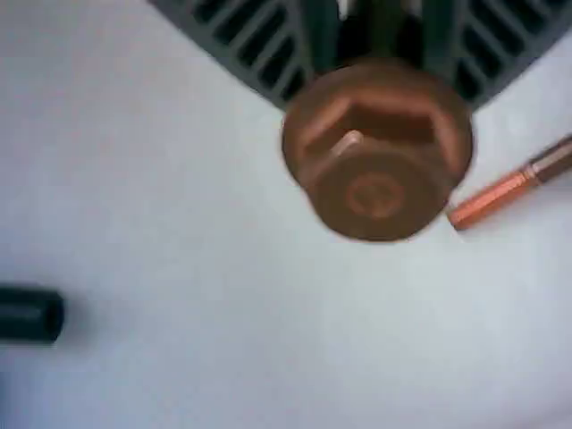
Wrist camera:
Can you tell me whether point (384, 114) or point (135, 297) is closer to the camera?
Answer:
Point (384, 114).
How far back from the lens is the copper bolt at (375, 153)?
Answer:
6 cm.
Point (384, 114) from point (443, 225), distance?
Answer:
24 cm.
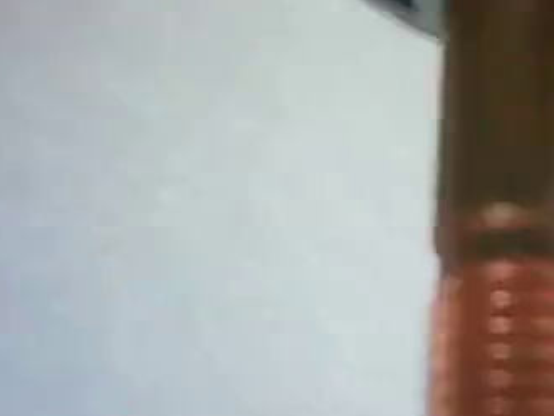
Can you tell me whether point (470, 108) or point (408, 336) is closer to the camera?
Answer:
Point (470, 108).
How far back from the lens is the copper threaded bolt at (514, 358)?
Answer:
7 cm.
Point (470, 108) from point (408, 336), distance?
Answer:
11 cm.
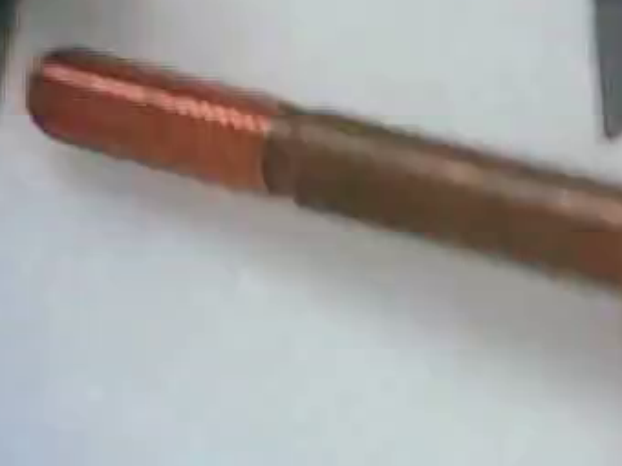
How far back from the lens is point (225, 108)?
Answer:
14 cm.
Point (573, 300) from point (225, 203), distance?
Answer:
8 cm.
